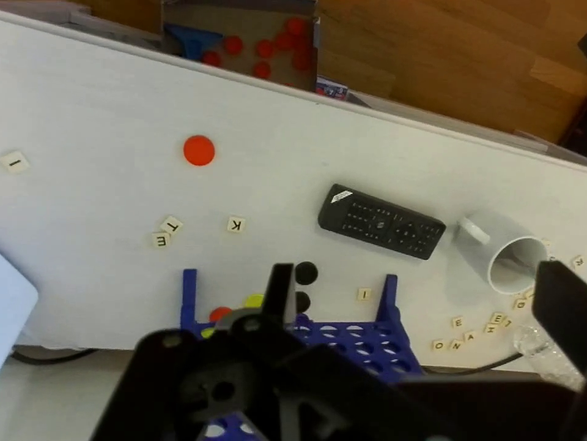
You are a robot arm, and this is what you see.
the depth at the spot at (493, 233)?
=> Somewhere near 52.4 cm.
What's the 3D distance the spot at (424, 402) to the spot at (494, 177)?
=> About 53.9 cm, straight-line.
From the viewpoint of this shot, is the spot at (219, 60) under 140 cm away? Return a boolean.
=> true
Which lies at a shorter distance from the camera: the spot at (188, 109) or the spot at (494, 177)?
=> The spot at (188, 109), I think.
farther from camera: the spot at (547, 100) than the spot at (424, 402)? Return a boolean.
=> true
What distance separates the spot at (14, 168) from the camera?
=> It's 47.7 cm away.
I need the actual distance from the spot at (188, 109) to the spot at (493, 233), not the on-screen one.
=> About 37.6 cm, straight-line.
